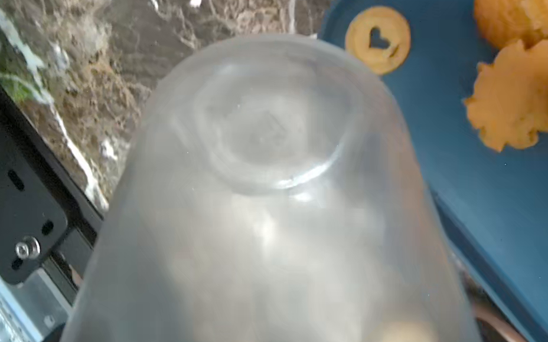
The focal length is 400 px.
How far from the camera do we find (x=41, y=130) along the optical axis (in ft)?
0.799

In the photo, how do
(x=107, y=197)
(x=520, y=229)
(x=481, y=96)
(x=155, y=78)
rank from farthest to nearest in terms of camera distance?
1. (x=107, y=197)
2. (x=155, y=78)
3. (x=520, y=229)
4. (x=481, y=96)

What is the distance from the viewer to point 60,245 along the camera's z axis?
10.06 inches

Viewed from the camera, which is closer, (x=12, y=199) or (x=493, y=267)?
(x=493, y=267)

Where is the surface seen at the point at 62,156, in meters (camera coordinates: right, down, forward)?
(-0.131, -0.009, 0.243)

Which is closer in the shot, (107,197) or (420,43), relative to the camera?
(420,43)

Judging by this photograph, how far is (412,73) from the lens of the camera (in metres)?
0.185

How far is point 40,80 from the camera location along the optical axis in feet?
0.778

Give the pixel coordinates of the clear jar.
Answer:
(271, 221)

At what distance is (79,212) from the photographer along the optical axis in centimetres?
24.7

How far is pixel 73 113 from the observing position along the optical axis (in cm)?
23.6

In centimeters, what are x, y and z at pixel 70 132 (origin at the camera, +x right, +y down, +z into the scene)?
(-12.5, -2.3, 23.9)

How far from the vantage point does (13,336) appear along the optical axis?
0.274 meters

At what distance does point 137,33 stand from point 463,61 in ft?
0.559

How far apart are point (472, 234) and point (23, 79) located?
0.267 m

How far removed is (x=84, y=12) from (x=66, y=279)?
15.6cm

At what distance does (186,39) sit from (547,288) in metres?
0.208

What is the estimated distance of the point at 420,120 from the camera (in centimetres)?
18.9
